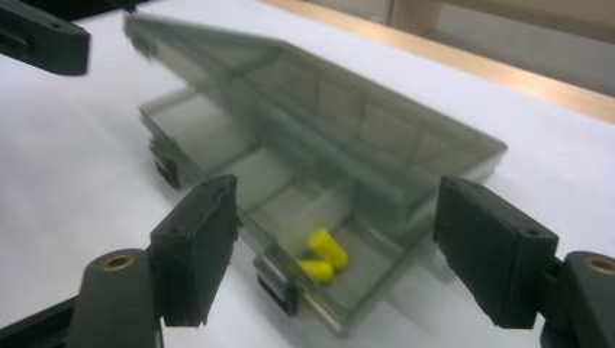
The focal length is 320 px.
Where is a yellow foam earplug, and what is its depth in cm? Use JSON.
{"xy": [324, 244], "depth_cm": 17.0}
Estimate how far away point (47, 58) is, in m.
0.14
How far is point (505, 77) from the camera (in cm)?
36.6
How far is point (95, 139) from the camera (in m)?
0.26
